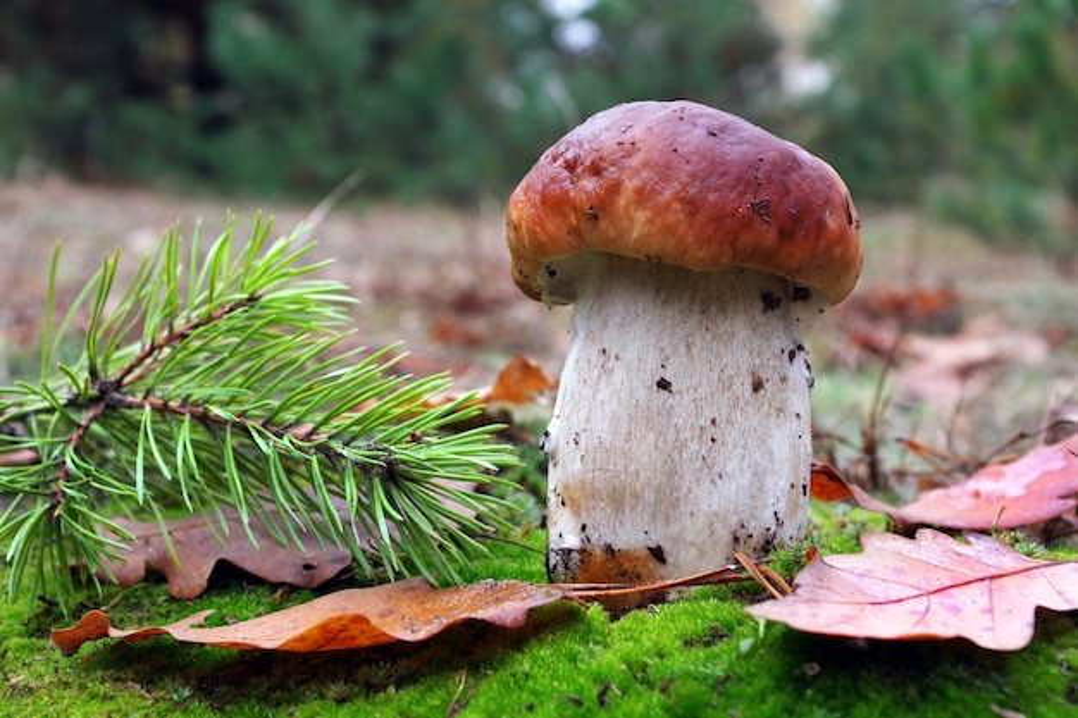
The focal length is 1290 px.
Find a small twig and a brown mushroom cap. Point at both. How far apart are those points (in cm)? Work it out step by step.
Small twig: at (655, 586), depth: about 31.9 cm
Brown mushroom cap: at (686, 198), depth: about 30.9 cm
Gap in the image plane: about 9.5 cm
Depth gap = 31.9 - 30.9 = 1.0 cm
Total distance = sqrt(gap in the image plane^2 + depth gap^2) = sqrt(9.5^2 + 1.0^2) = 9.6 cm
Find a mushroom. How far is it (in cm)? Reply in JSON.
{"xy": [679, 333], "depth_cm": 33.8}
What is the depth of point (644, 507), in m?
0.332
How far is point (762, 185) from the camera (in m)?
0.312
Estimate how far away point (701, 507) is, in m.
0.330
